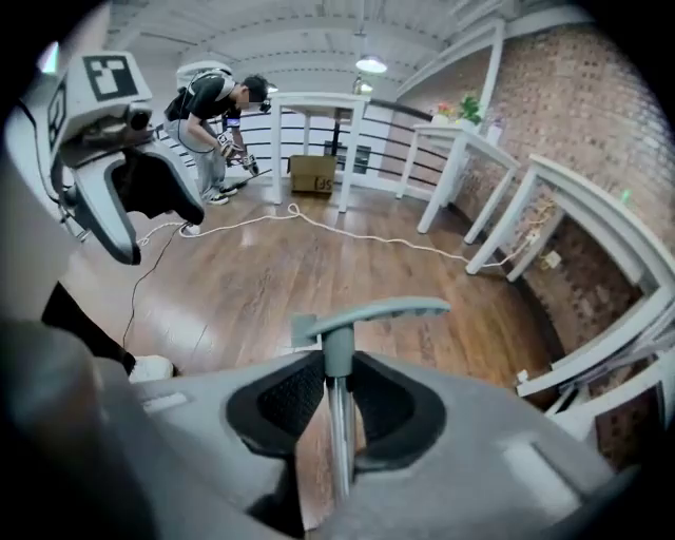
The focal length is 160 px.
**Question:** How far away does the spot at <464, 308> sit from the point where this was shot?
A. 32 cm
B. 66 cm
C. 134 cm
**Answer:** B. 66 cm

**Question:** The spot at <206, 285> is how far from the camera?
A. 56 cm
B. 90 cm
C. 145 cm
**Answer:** A. 56 cm

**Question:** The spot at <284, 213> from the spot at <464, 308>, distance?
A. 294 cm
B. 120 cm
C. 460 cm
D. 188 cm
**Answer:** B. 120 cm

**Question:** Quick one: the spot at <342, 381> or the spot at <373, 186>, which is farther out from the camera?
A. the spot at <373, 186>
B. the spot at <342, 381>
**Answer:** A. the spot at <373, 186>

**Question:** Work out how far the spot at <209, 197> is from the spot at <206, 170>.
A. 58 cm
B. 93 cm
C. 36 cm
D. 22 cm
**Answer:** D. 22 cm

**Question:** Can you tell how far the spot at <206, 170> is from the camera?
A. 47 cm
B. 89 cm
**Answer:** B. 89 cm

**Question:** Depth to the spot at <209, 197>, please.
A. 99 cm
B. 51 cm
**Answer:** A. 99 cm

